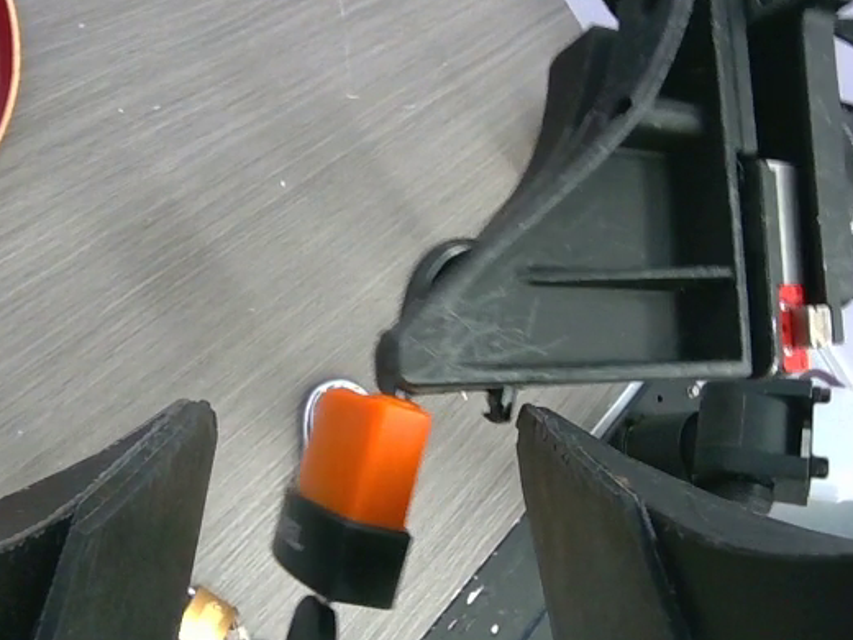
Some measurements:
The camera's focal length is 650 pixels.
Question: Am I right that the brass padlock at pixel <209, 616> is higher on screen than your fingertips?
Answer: no

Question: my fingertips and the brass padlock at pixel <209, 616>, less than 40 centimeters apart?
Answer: yes

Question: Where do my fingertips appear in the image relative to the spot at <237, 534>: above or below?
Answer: above

